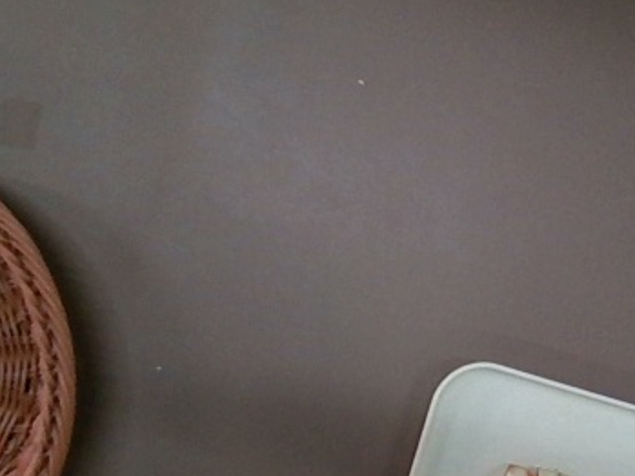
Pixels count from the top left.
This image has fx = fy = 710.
<question>Could you tell me how far apart the surface at [572, 338] and the surface at [113, 331] really are?
[A] 95.1 centimeters [B] 29.5 centimeters [C] 52.9 centimeters</question>
<answer>[B] 29.5 centimeters</answer>
<question>Guess how far the surface at [313, 257] is from the lens.
[A] 45.7 centimeters [B] 29.6 centimeters</question>
<answer>[A] 45.7 centimeters</answer>
<question>How far back from the lens is the surface at [413, 9]?
[A] 46.6 centimeters [B] 28.6 centimeters [C] 123.4 centimeters [D] 75.8 centimeters</question>
<answer>[A] 46.6 centimeters</answer>
<question>Depth to the surface at [415, 278], please.
[A] 11.8 centimeters [B] 23.1 centimeters [C] 45.1 centimeters [D] 88.1 centimeters</question>
<answer>[C] 45.1 centimeters</answer>
<question>How far from the surface at [313, 257] is the surface at [413, 9]?
[A] 4.5 centimeters [B] 33.3 centimeters [C] 8.7 centimeters [D] 17.0 centimeters</question>
<answer>[D] 17.0 centimeters</answer>
<question>Give me the range from the camera to the surface at [31, 406].
[A] 45.1 centimeters [B] 23.2 centimeters [C] 11.9 centimeters</question>
<answer>[A] 45.1 centimeters</answer>
<question>the depth at the surface at [572, 338]?
[A] 21.9 centimeters [B] 44.0 centimeters</question>
<answer>[B] 44.0 centimeters</answer>
<question>depth of the surface at [308, 295]
[A] 45.6 centimeters [B] 11.3 centimeters [C] 22.7 centimeters [D] 5.6 centimeters</question>
<answer>[A] 45.6 centimeters</answer>
